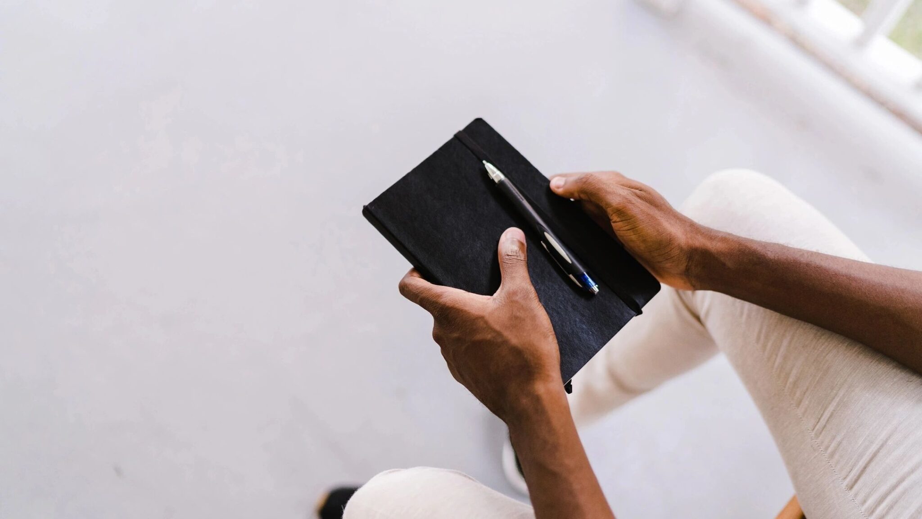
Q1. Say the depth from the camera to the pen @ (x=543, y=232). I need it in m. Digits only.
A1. 0.573

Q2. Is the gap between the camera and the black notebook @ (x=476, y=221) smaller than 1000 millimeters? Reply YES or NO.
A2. YES

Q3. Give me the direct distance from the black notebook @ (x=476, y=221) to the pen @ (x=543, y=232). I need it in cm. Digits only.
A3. 5.3

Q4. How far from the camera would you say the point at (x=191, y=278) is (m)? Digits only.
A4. 0.858

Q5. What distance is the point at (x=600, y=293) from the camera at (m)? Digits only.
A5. 0.567

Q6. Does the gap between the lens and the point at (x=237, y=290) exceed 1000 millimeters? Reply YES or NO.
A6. NO

